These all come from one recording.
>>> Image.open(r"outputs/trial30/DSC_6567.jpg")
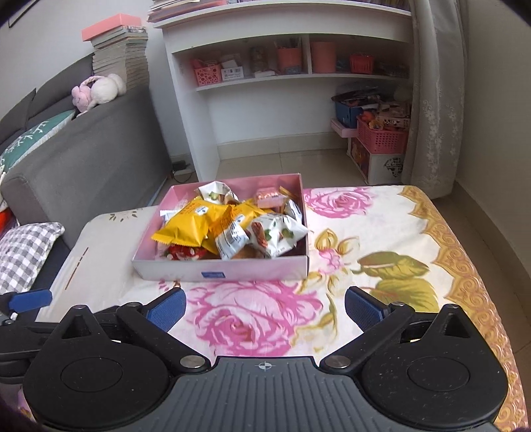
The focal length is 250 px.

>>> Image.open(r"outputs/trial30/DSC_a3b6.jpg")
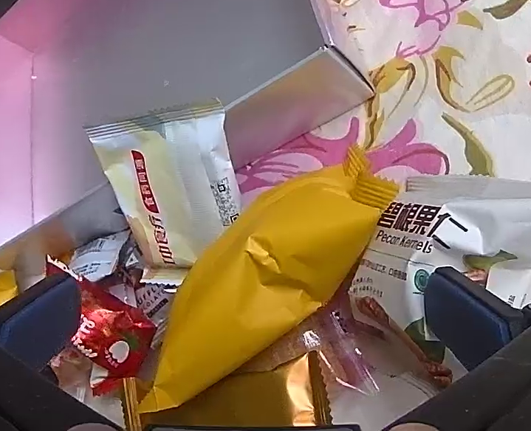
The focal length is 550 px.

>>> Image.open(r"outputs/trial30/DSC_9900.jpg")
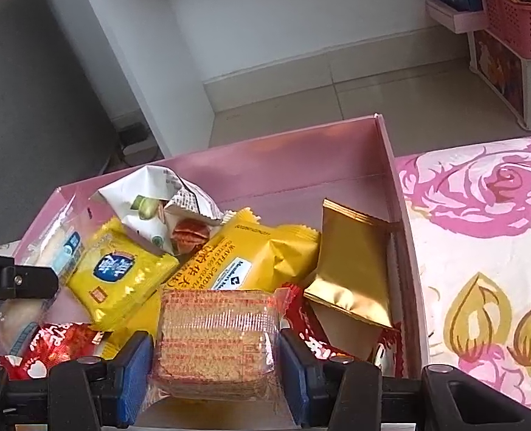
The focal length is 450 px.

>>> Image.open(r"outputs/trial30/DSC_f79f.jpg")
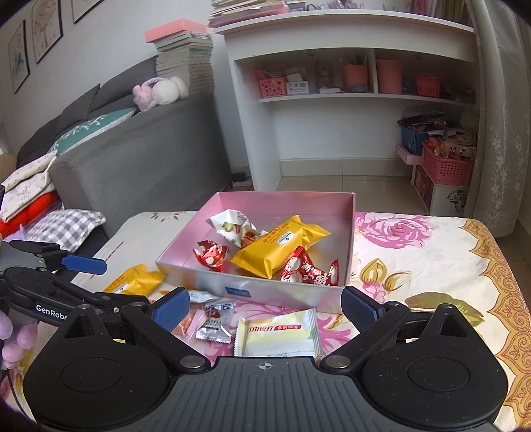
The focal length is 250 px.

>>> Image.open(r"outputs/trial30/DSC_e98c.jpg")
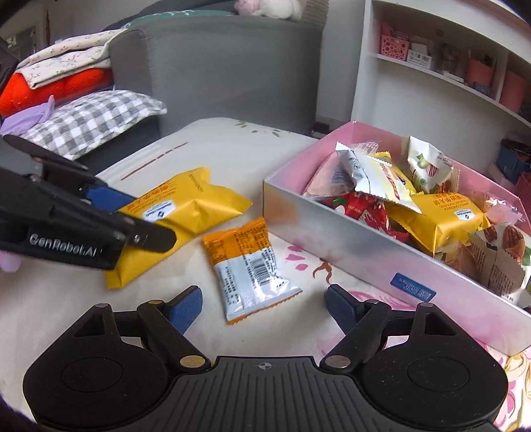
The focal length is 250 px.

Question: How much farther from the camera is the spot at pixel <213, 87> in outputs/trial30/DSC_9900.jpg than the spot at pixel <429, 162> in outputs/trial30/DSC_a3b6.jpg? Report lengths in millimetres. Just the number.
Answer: 949

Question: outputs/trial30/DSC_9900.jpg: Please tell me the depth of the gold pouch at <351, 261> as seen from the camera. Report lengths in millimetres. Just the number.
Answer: 204

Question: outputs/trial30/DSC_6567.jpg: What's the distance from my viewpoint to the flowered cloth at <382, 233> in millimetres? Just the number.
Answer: 367

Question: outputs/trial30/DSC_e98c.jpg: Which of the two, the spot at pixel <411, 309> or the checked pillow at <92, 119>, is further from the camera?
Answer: checked pillow at <92, 119>

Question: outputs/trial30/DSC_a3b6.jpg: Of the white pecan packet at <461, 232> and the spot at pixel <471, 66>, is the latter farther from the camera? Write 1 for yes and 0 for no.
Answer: 1

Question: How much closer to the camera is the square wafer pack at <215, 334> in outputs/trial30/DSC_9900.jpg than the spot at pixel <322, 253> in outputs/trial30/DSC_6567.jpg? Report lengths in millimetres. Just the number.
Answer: 222

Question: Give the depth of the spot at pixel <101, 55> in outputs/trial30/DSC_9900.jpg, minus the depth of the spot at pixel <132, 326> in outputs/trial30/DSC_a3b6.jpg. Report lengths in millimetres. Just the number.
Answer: 797

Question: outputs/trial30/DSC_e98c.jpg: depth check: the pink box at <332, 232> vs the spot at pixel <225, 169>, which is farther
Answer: spot at pixel <225, 169>

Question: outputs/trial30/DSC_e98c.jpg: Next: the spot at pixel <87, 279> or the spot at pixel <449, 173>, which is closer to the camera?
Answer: spot at pixel <87, 279>

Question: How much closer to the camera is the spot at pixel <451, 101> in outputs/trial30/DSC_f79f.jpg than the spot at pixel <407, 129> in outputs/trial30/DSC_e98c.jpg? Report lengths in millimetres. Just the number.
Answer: 232

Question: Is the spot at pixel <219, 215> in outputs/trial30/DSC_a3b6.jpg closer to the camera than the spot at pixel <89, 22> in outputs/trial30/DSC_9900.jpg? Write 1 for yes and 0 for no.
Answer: 1

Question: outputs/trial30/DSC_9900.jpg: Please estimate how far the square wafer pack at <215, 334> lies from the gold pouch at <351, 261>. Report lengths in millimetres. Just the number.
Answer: 93

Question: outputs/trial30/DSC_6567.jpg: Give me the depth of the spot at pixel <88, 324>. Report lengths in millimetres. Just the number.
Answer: 62

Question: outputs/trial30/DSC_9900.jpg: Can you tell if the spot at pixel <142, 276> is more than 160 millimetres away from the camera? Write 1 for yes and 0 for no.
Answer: 1

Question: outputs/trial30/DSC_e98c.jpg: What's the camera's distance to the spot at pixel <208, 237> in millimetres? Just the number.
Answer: 186

